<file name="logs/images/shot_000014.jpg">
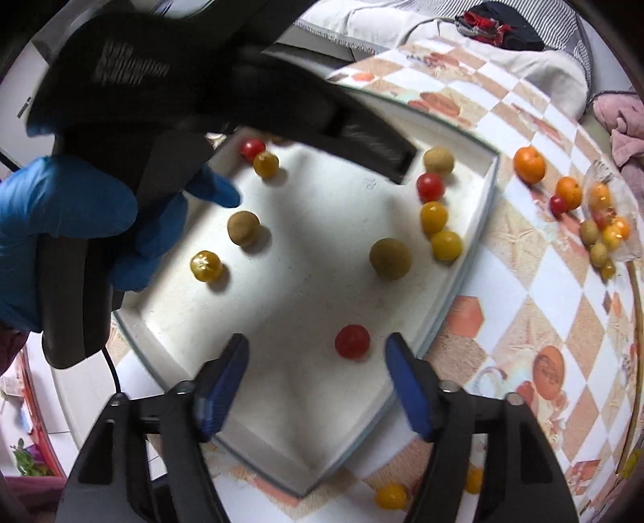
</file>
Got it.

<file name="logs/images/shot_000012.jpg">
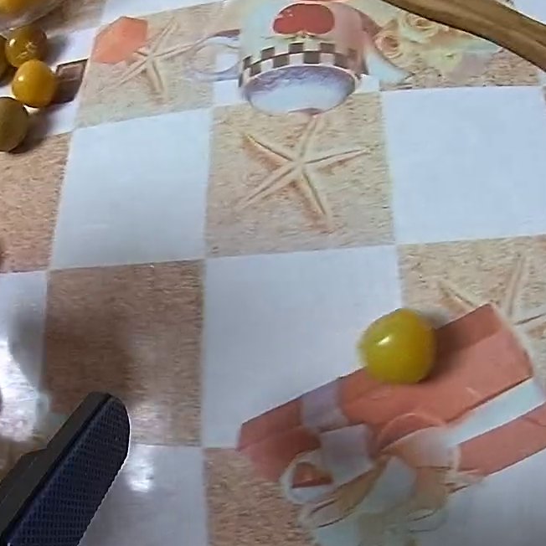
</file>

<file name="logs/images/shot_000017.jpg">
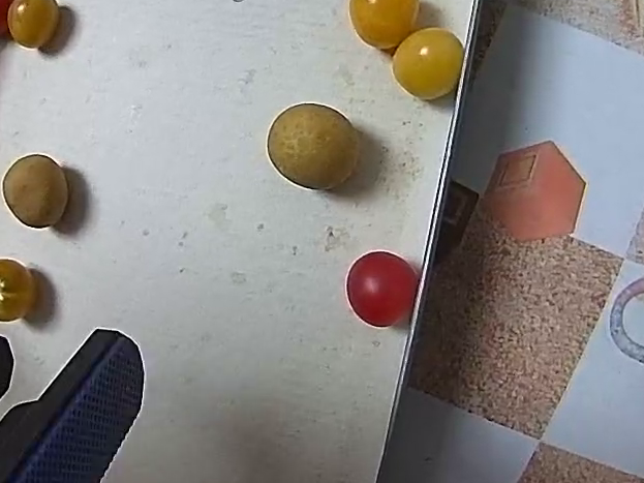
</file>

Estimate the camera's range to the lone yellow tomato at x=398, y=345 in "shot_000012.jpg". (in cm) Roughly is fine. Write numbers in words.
Fifteen centimetres.
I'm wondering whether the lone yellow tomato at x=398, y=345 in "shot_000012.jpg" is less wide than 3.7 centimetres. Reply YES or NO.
YES.
